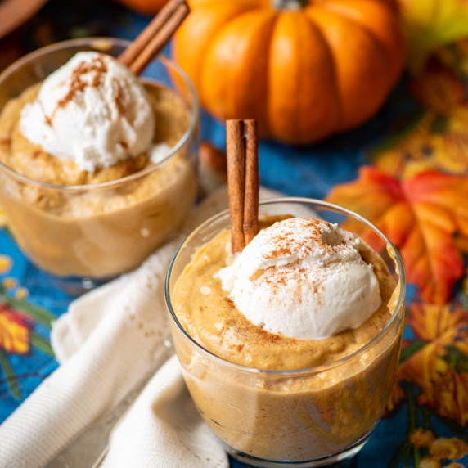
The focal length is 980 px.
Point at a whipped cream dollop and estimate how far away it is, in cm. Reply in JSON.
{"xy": [302, 280], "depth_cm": 33.1}
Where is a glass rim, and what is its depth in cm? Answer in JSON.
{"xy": [305, 370], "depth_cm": 31.4}
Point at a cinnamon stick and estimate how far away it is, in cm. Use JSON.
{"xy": [242, 181], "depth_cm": 36.9}
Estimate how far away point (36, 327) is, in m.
0.439
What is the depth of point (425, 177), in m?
0.487
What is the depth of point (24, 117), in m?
0.441
